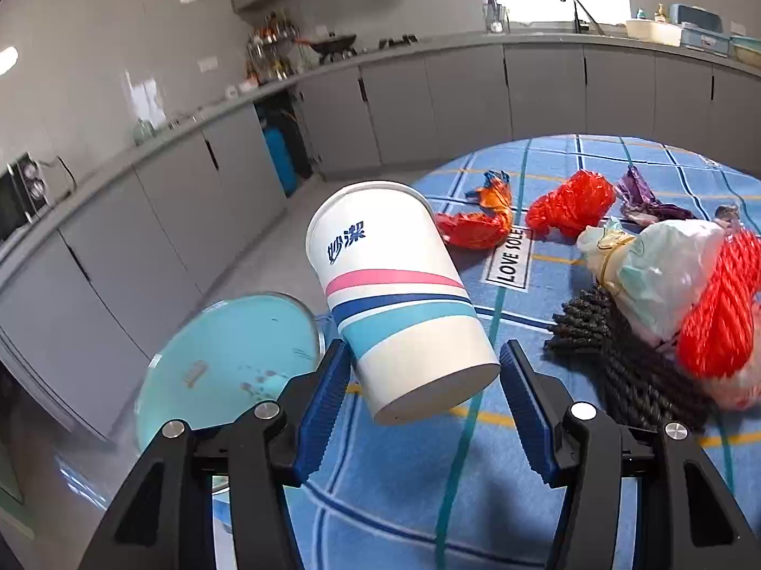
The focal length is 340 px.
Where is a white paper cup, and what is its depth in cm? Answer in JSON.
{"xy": [394, 293], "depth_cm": 11.3}
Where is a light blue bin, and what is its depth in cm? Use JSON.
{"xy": [228, 374], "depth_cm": 34.9}
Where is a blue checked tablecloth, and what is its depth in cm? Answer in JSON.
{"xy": [423, 504], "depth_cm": 13.7}
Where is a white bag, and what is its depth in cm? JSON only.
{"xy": [662, 266], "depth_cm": 12.7}
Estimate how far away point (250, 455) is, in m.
0.06
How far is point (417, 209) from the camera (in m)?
0.14
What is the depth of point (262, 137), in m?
1.56
